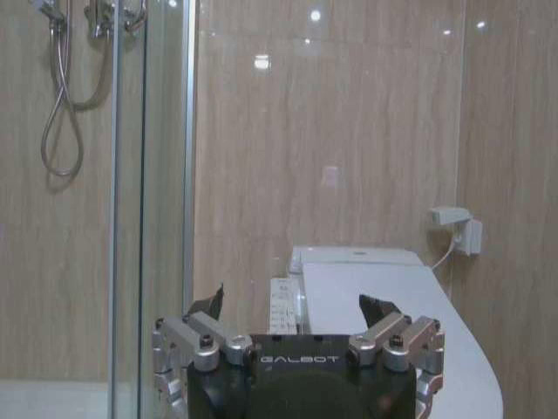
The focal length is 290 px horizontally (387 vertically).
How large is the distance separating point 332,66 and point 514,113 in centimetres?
61.0

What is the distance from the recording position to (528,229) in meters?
0.816

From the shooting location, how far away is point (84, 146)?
1041mm

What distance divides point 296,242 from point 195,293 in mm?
390

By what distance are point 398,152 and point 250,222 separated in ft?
1.999

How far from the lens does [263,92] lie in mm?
1065

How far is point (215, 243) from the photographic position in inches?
39.97

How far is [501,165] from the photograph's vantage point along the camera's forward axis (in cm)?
92.3

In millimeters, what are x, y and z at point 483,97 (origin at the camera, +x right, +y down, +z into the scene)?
(734, -328, 1016)

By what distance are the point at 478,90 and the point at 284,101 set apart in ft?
2.382

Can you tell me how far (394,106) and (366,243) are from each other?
0.424 m

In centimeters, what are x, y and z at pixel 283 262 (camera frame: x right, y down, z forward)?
(0.8, 12.5, 104.5)

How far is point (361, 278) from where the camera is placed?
2.482 feet

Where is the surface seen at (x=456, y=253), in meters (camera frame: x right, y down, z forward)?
(0.676, 0.104, 1.087)

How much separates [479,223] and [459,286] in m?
0.206

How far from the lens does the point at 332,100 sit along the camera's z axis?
3.561 feet

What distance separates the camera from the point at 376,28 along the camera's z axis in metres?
1.115

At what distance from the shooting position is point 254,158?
104.6 cm
